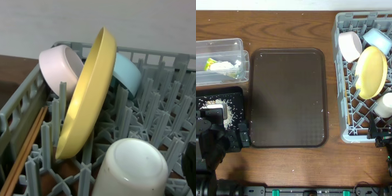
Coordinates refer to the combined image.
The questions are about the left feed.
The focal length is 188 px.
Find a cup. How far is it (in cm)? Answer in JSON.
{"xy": [130, 170], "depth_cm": 16.3}
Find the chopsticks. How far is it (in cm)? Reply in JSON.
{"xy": [26, 150], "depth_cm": 27.7}
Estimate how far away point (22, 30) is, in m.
0.59
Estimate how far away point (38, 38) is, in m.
0.59
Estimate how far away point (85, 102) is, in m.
0.19
